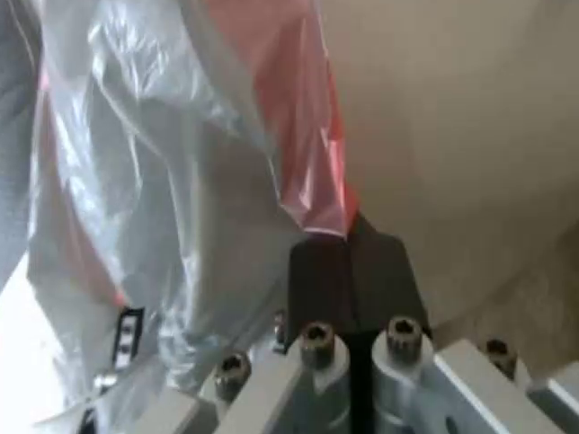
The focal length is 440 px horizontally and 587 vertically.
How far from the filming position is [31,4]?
2.178ft

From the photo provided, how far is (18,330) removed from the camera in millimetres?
449

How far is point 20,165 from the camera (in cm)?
63.3

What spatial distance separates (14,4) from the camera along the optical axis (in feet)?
2.134

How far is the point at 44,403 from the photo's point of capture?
0.445m

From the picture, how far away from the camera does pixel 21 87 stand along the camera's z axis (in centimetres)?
63.9
